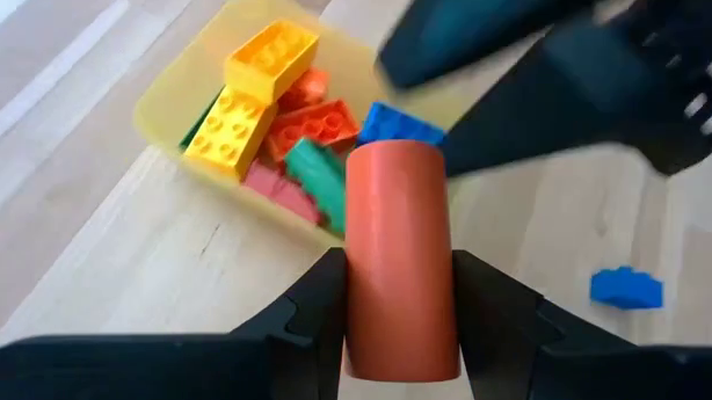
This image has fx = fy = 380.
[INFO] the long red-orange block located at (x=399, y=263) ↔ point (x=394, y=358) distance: 2 centimeters
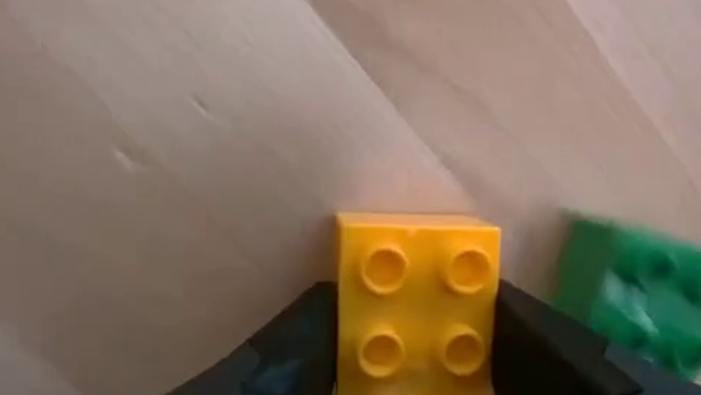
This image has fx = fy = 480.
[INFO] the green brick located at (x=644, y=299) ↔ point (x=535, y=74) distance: 6 centimeters
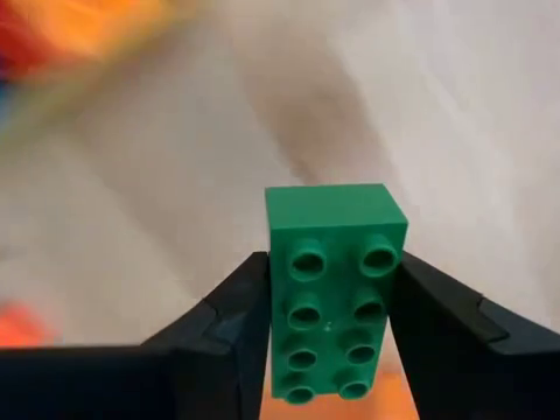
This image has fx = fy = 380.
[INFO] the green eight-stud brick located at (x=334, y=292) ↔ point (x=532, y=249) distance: 18 centimeters
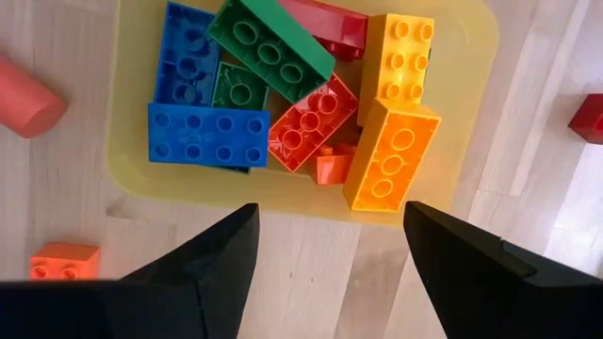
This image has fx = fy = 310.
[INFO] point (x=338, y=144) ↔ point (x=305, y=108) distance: 3 centimeters
